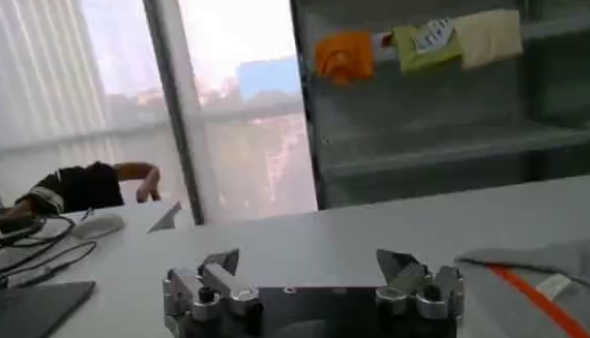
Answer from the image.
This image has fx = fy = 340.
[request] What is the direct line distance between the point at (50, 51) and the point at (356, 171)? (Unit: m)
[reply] 1.75 metres
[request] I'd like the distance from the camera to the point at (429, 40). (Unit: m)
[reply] 1.09 metres
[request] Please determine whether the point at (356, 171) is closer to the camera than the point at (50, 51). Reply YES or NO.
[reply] YES
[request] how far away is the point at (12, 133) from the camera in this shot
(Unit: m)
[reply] 1.91 metres
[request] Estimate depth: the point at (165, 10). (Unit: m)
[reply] 1.68 metres
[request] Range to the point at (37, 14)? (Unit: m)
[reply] 1.74 metres
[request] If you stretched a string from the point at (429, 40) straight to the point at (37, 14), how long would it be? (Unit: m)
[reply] 1.92 metres
